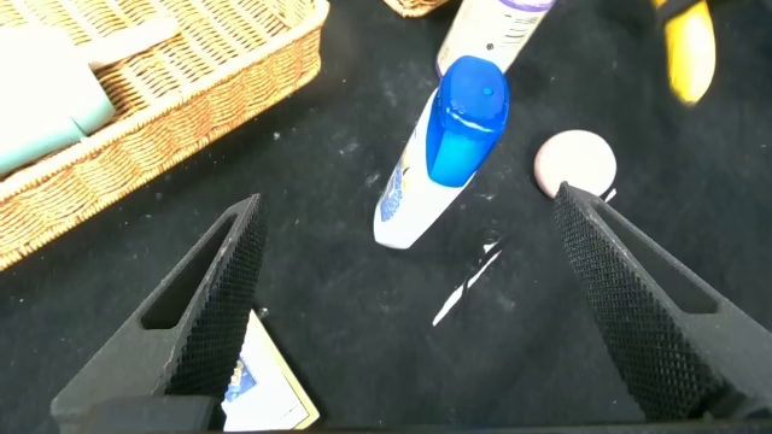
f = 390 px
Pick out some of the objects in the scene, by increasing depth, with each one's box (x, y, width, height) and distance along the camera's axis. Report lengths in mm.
wicker basket: [0, 0, 329, 270]; 269 mm
white purple bottle: [437, 0, 118, 76]; 316 mm
pink round object: [534, 130, 82, 68]; 335 mm
yellow banana: [665, 0, 50, 105]; 367 mm

